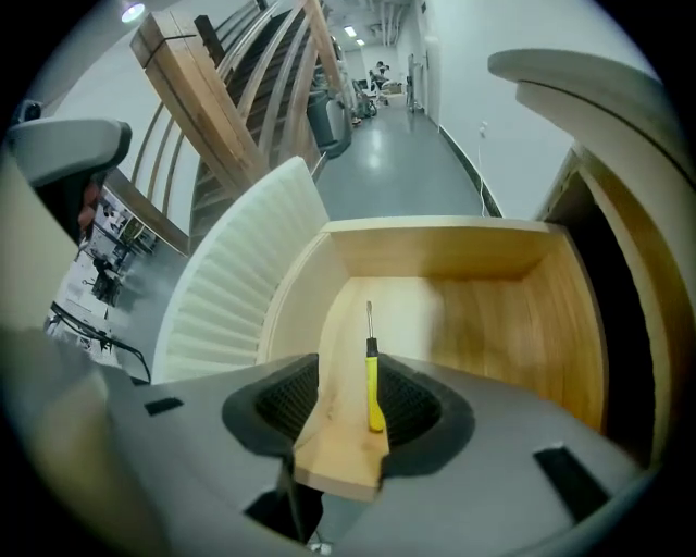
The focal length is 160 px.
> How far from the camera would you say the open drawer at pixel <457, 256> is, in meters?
0.163 m
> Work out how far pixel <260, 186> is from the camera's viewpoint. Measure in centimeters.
10.5 cm
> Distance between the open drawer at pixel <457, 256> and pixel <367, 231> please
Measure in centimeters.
10.6 cm
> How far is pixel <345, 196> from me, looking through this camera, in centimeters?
117.5 cm
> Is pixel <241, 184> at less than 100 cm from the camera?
yes
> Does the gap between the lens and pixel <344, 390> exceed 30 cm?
no
